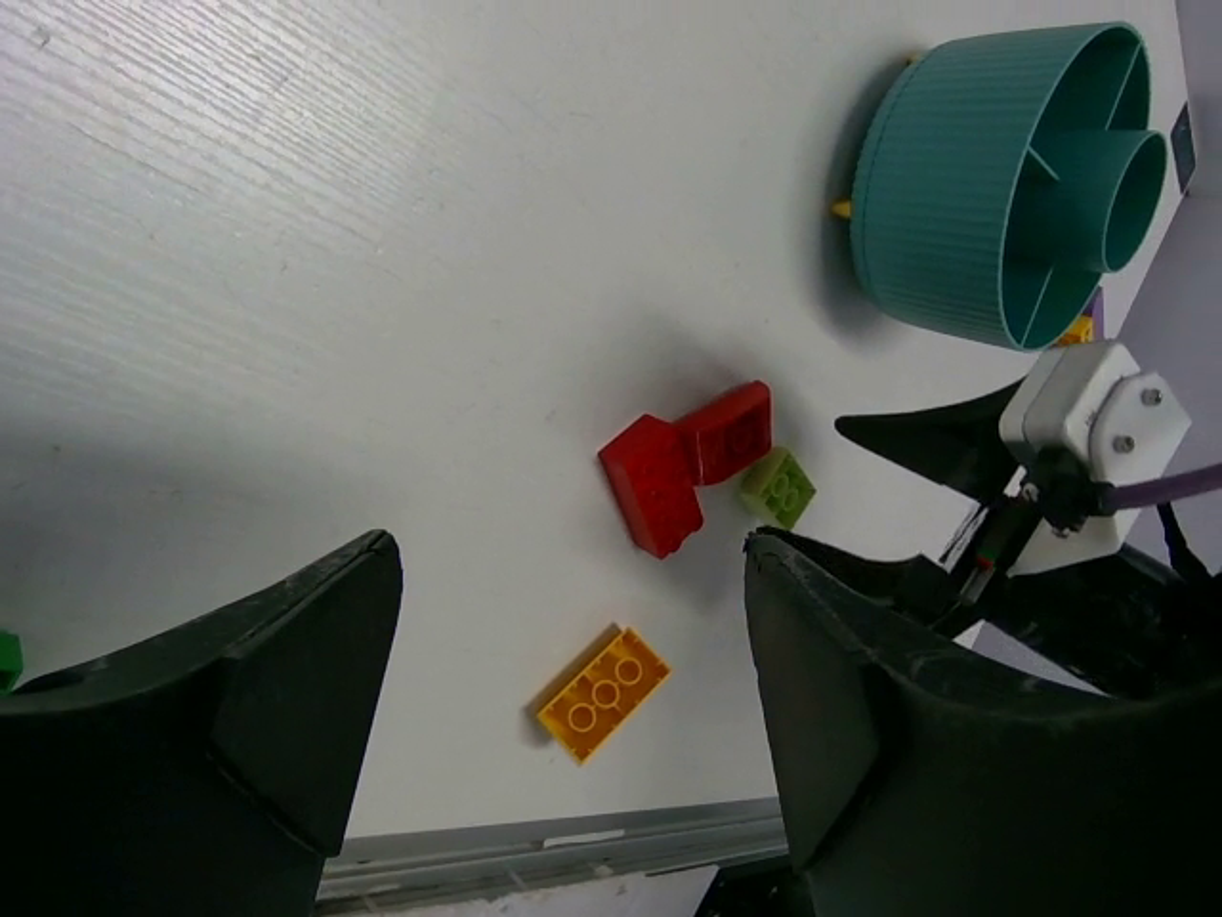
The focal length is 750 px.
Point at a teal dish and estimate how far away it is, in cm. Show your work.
Pixel: (965, 201)
Edge pixels: (852, 187), (1161, 187)
Size in the image = 1161 - 852 = 309 px
Physical size ≈ 14.7 cm
Distance = focal length · physical size / size in the image = 750 · 14.7 / 309 = 35.7 cm
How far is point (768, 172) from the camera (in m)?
0.353
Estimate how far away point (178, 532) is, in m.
0.236
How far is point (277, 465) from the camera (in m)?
0.250
